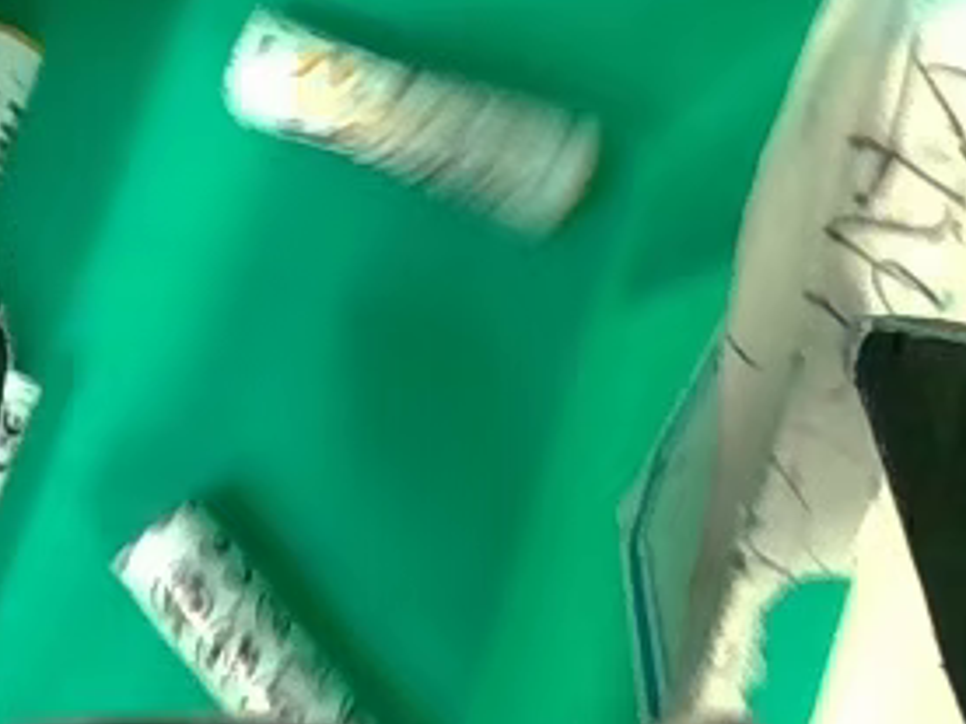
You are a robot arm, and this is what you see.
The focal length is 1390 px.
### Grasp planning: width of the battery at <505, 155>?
~0.6 inches.

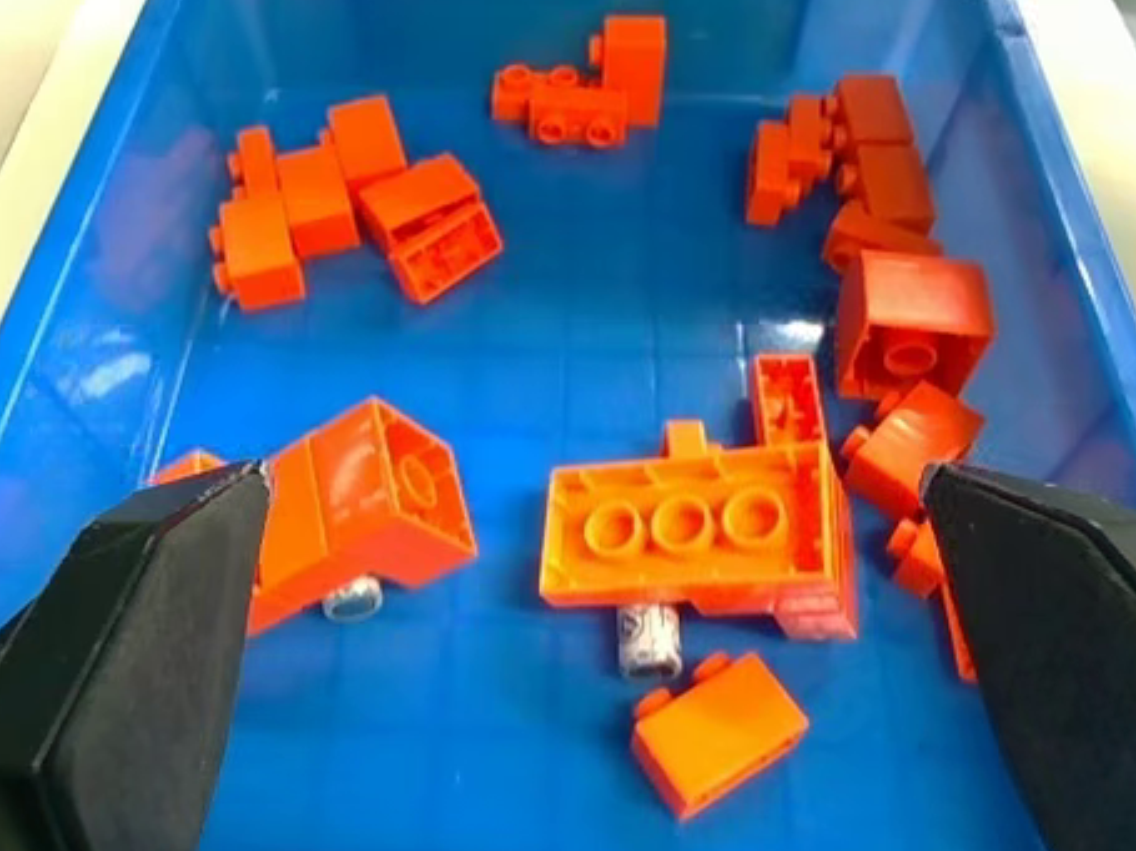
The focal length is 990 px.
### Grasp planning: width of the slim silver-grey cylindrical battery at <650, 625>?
~0.5 inches.

